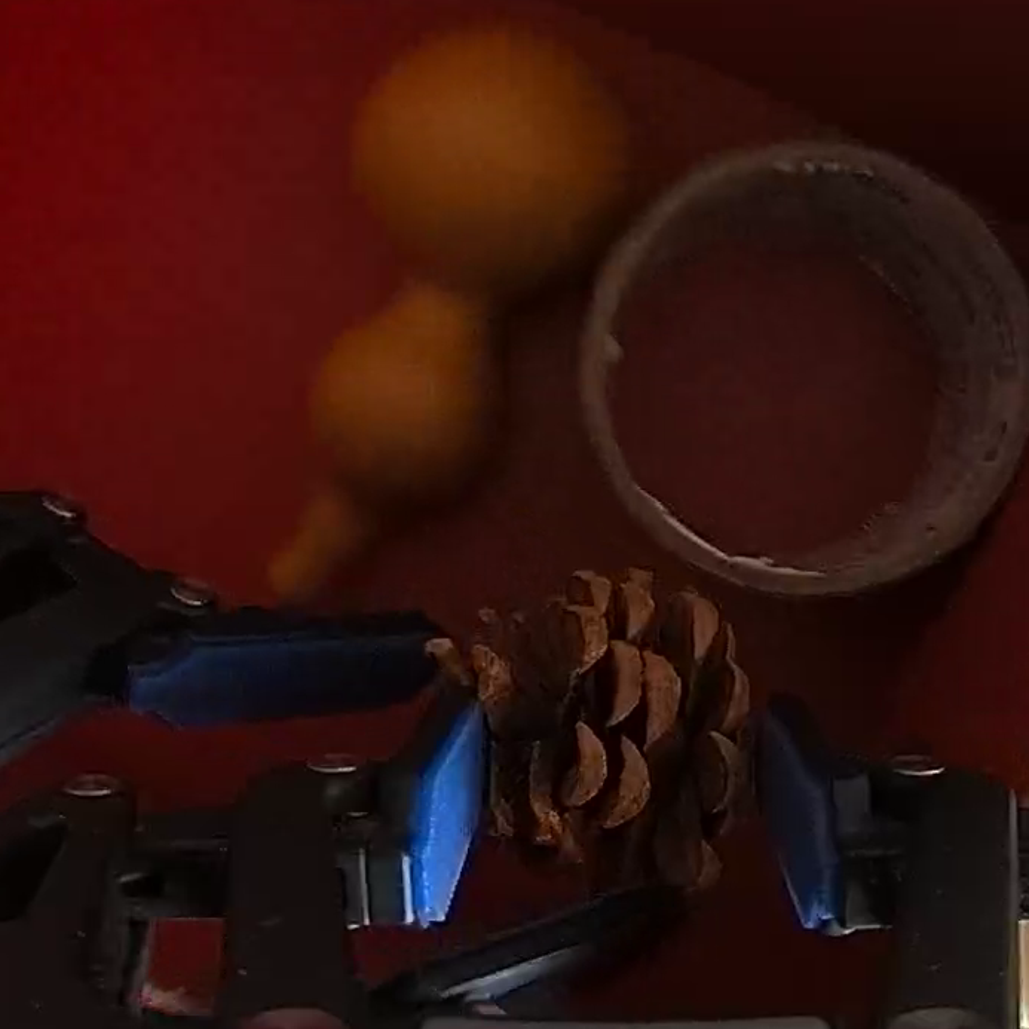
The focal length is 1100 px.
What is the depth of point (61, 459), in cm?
23.8
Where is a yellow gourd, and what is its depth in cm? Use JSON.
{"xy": [490, 149], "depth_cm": 19.0}
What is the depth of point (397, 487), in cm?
20.8
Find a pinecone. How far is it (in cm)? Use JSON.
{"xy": [613, 698], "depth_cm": 12.2}
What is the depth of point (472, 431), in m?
0.209
